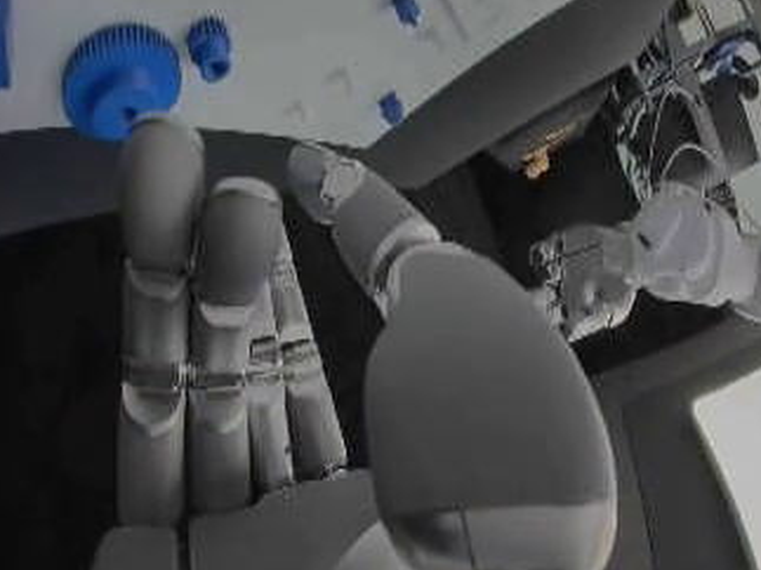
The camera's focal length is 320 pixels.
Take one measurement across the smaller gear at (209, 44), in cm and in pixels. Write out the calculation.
Actual span ≈ 2.7 cm
Opposite edges: (209, 17), (209, 81)
Span in pixels = 81 − 17 = 64 px
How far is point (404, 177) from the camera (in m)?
0.62
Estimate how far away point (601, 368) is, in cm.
245.2
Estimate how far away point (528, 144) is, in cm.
150.3
